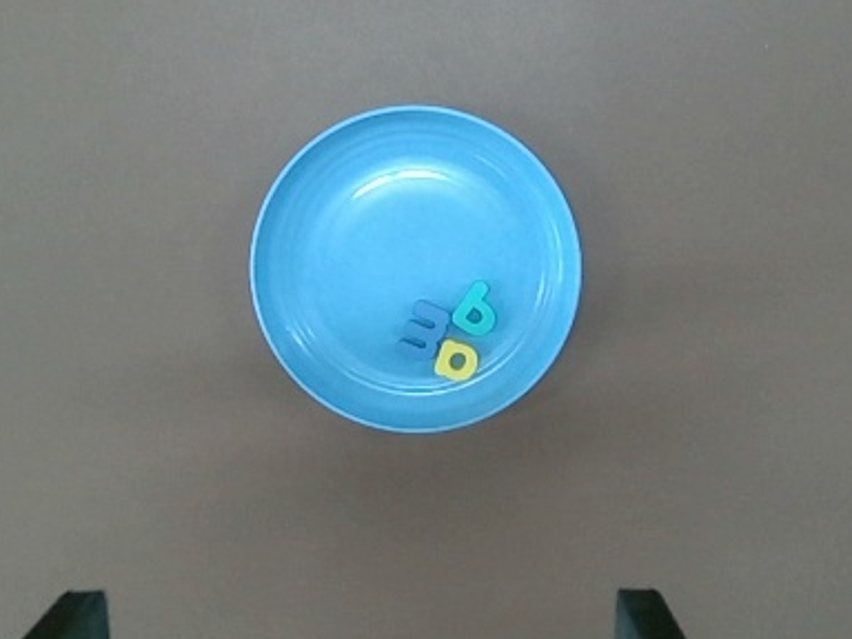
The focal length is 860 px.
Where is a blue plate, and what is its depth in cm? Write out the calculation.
Location: (416, 203)
Endpoints: (251, 269), (580, 269)
Span in the image = 580 - 251 = 329 px
Real span ~ 19.6 cm
Depth = focal length * real span / span in the image = 860 * 19.6 / 329 = 51.2 cm
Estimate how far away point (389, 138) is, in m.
0.514
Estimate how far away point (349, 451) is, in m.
0.558
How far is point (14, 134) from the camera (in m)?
0.531
